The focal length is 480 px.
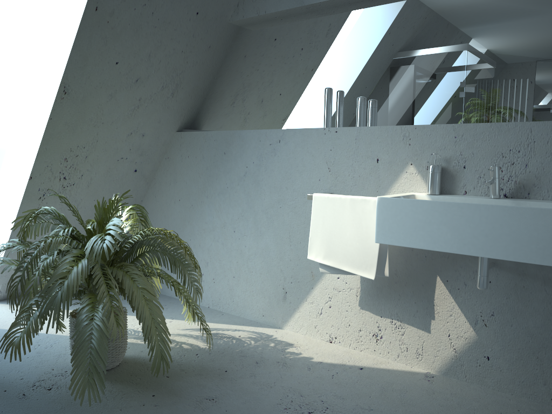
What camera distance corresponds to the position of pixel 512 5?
7.09ft

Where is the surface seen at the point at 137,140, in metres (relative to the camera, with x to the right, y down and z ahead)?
(-0.94, -0.45, 3.25)

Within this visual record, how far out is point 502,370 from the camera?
218 cm

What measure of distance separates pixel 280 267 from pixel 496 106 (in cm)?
149

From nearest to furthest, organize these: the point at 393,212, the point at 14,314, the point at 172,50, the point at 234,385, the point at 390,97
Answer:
1. the point at 393,212
2. the point at 234,385
3. the point at 390,97
4. the point at 172,50
5. the point at 14,314

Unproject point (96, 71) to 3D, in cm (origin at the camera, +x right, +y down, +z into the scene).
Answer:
(-101, -76, 268)

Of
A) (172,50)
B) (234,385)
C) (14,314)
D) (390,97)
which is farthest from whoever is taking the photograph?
(14,314)

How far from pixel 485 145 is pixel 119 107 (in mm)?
2100

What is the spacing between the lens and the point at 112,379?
7.39 ft

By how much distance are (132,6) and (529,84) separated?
79.3 inches

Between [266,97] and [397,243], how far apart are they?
4.81 feet

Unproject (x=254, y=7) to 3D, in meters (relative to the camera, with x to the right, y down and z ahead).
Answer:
(-0.13, -1.22, 2.92)

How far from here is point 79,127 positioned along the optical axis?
113 inches

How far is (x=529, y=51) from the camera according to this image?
213cm

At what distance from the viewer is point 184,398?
6.85ft

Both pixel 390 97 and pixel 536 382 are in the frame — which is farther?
pixel 390 97

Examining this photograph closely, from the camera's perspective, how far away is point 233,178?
10.3ft

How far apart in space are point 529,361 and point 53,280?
2069 millimetres

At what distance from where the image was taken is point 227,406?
203 cm

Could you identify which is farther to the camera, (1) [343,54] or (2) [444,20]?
(1) [343,54]

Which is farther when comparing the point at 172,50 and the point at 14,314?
the point at 14,314

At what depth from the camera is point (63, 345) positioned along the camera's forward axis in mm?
2641

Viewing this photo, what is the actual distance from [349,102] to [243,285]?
1341 millimetres
